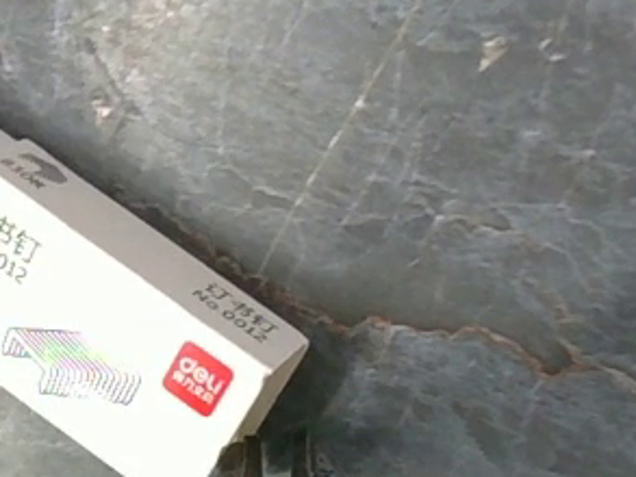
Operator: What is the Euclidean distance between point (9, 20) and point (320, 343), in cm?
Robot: 6.7 centimetres.
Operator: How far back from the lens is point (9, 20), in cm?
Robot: 14.2 centimetres.
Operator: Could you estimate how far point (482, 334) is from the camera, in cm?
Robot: 13.4 centimetres.
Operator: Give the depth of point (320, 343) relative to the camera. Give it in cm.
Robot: 14.2 centimetres.
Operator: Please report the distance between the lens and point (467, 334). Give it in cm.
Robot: 13.5 centimetres.
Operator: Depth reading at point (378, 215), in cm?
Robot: 13.4 centimetres.
